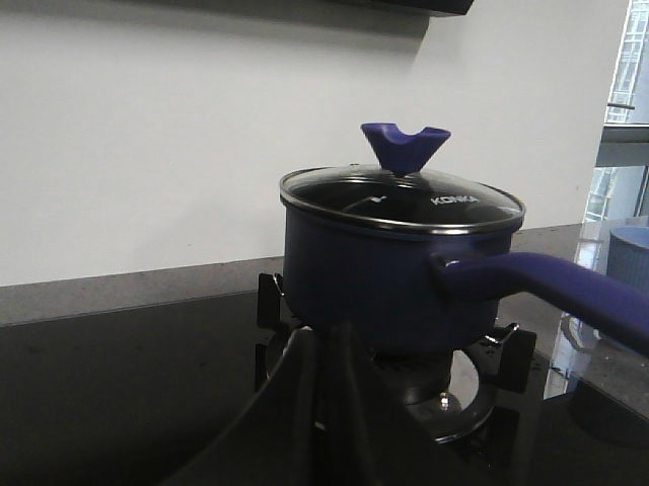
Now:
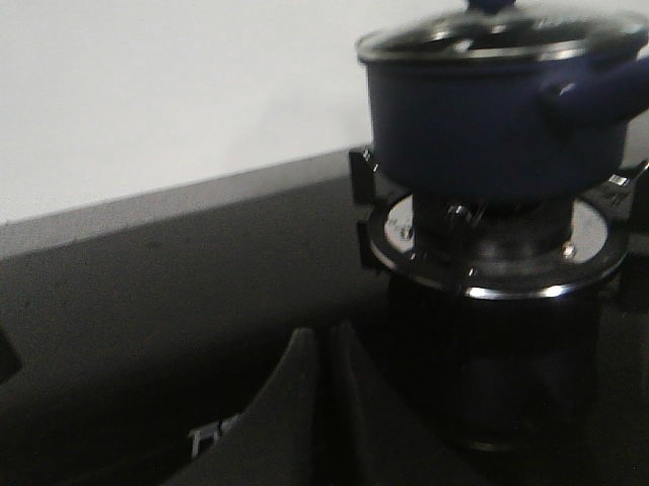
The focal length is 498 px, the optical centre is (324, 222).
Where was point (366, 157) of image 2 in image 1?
[276, 281]
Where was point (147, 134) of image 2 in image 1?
[52, 225]
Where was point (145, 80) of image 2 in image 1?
[62, 174]
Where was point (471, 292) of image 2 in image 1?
hidden
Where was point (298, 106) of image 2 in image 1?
[216, 216]
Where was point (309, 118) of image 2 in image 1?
[225, 228]
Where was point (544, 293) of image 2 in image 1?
hidden
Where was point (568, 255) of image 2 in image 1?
[444, 405]
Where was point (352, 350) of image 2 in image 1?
on the gripper
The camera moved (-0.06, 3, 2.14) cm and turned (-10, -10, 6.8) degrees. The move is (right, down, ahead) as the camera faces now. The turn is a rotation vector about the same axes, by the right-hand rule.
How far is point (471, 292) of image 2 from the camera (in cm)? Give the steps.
In image 1: hidden, so can't triangulate
Estimated depth ~ 29.8 cm
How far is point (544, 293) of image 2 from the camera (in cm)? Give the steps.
In image 1: hidden, so can't triangulate
Estimated depth ~ 28.8 cm
